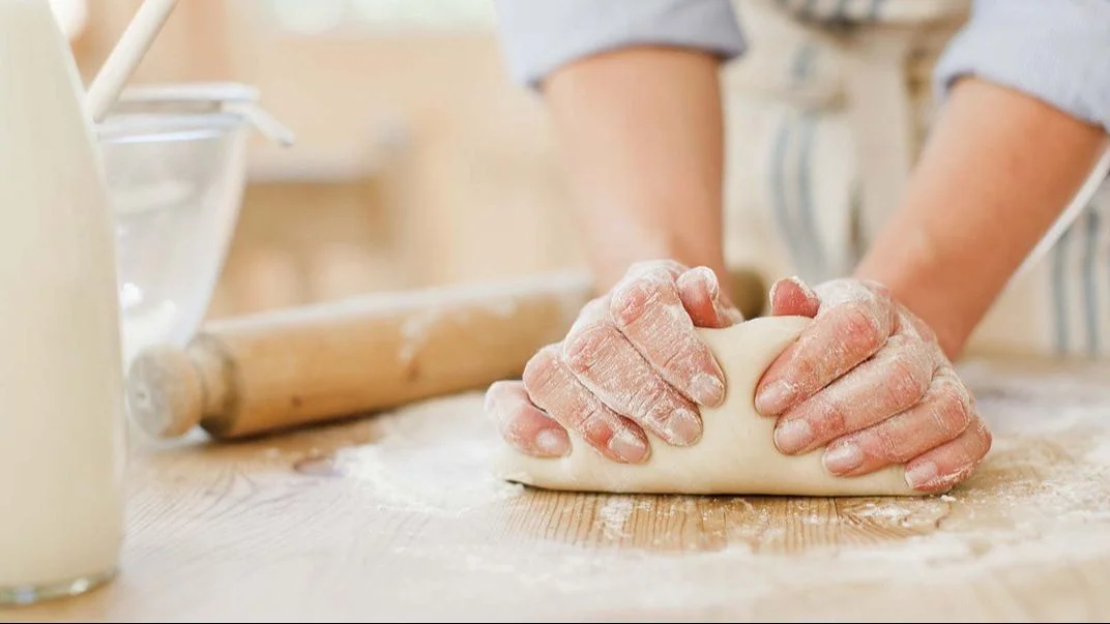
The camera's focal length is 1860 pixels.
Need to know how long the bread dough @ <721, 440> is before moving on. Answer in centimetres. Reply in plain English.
The longest side of the bread dough @ <721, 440> is approximately 18.8 cm.
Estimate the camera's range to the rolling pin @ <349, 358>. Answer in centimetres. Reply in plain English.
The distance between the lens and the rolling pin @ <349, 358> is 107.3 cm.
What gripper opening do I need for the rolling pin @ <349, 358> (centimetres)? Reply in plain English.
The true width of the rolling pin @ <349, 358> is 6.3 cm.
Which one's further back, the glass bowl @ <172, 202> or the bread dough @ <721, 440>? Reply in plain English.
Of the two, the glass bowl @ <172, 202> and the bread dough @ <721, 440>, the farther is the glass bowl.
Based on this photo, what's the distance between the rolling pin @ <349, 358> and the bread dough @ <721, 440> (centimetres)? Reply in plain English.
Measured point to point, the rolling pin @ <349, 358> and the bread dough @ <721, 440> are 28.6 cm apart.
